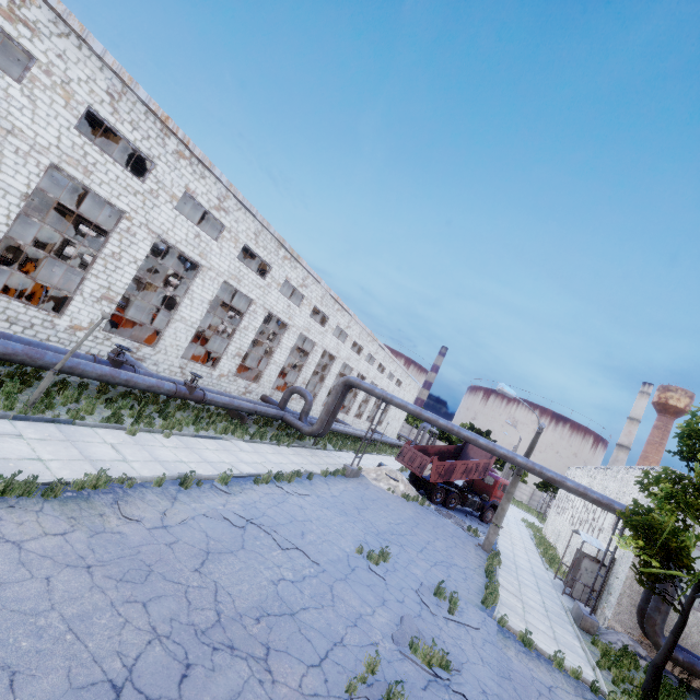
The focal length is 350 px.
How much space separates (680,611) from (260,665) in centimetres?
1341

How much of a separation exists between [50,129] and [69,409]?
9.88m

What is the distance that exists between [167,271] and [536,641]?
38539 mm

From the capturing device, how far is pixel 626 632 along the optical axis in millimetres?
15453

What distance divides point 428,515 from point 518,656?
36.1ft

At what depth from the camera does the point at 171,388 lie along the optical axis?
585 inches

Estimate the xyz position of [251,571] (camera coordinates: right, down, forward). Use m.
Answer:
(-2.13, 4.78, 7.55)

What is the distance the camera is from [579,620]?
575 inches

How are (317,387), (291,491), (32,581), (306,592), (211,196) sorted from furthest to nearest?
(317,387), (211,196), (291,491), (306,592), (32,581)

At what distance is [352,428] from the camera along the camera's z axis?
3603 cm

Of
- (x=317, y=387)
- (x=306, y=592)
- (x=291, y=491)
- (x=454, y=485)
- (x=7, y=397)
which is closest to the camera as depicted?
(x=306, y=592)

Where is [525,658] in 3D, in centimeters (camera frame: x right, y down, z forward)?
(486, 856, 970)

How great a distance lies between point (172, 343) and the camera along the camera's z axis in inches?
755

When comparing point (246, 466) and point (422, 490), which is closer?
point (246, 466)

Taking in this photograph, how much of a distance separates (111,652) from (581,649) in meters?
15.2

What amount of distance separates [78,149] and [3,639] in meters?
15.3

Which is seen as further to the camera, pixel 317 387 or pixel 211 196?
pixel 317 387

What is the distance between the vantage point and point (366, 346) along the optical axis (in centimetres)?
3962

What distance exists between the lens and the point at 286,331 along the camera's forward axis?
27.0 metres

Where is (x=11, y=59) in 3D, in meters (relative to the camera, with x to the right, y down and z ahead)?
(-14.48, -12.42, 14.97)

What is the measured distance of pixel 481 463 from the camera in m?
25.9

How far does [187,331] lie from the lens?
776 inches

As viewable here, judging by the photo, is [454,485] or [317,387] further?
[317,387]
